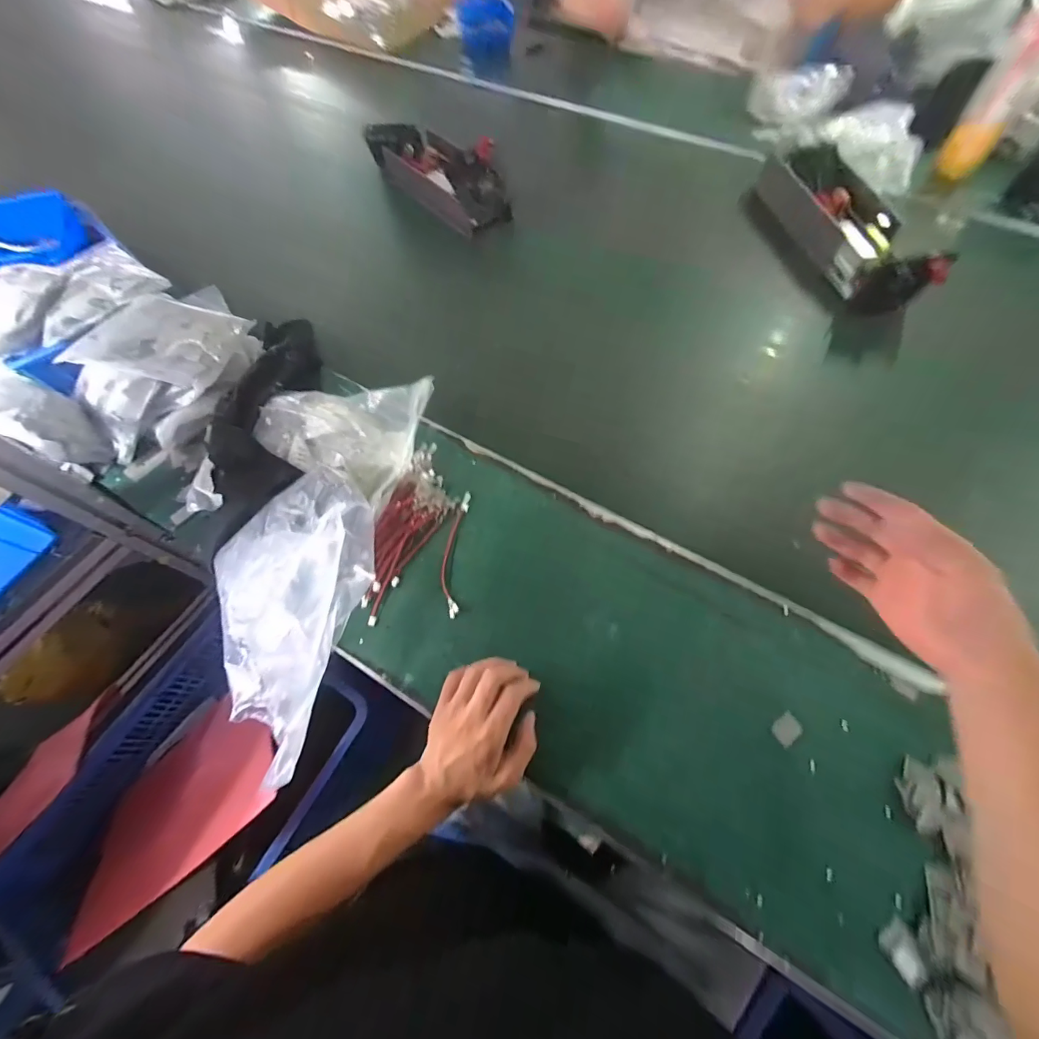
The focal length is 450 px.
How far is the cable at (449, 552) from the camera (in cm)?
51.8
